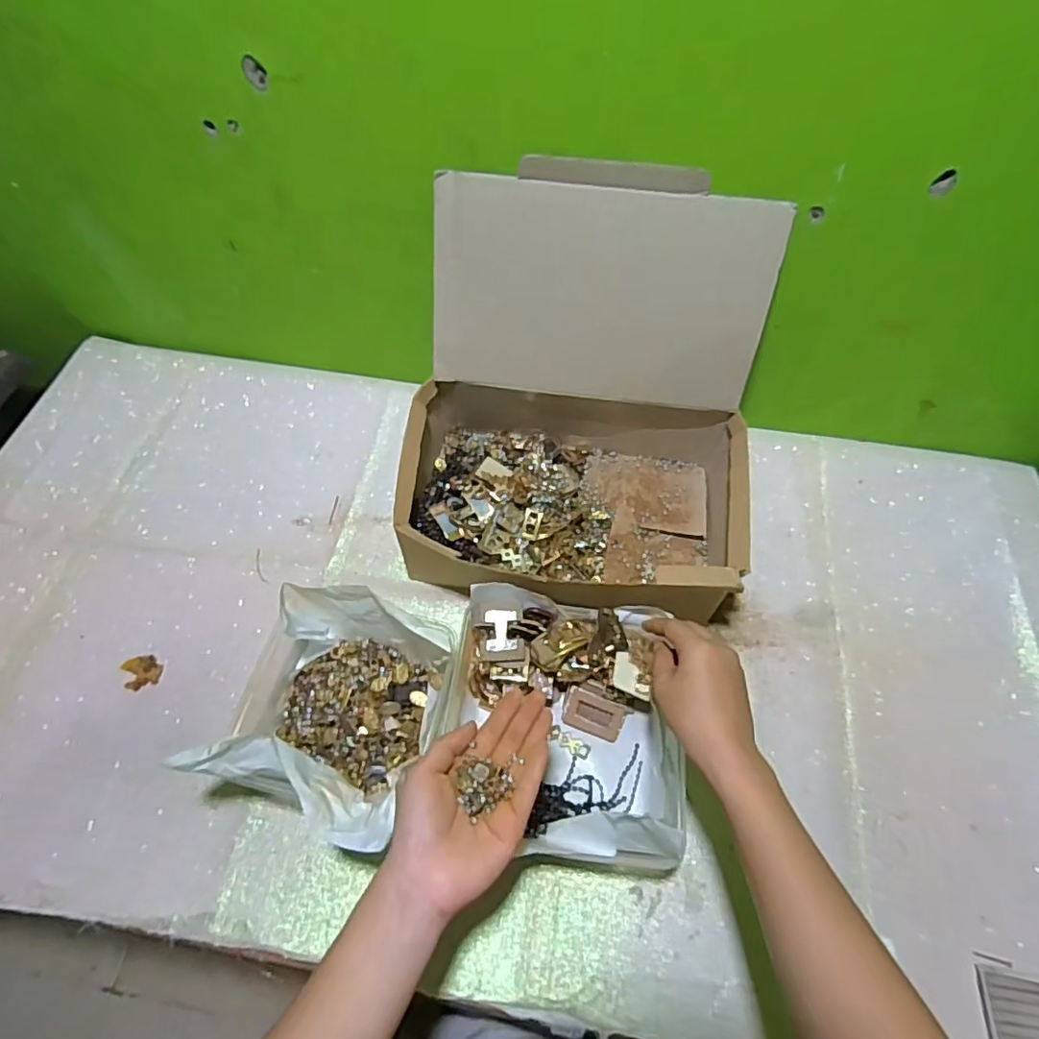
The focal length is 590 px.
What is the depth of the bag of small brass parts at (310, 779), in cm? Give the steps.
Edges: (366, 586), (266, 796)
Actual size ≈ 19.9 cm
Apparent size = √((366 − 266)² + (796 − 586)²) = 233 px
Depth = focal length × actual size / apparent size = 590 × 19.9 / 233 = 50.4 cm
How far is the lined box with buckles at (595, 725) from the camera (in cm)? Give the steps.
Edges: (528, 589), (528, 856)
Actual size ≈ 22.8 cm
Apparent size = 856 − 589 = 267 px
Depth = focal length × actual size / apparent size = 590 × 22.8 / 267 = 50.4 cm
